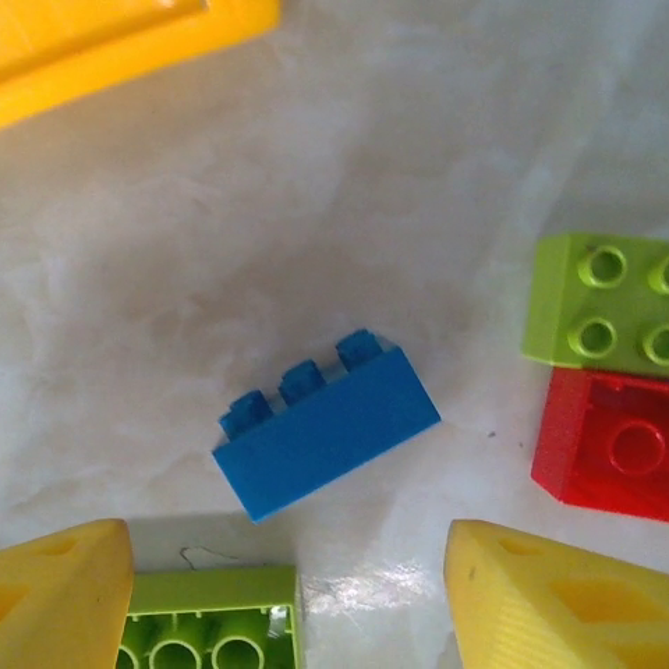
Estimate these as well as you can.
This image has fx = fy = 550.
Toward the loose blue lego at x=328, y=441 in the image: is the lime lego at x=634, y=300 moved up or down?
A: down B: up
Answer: A
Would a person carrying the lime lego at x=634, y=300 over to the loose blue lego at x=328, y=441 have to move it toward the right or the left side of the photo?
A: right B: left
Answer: B
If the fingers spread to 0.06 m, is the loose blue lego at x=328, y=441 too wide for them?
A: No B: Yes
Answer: A
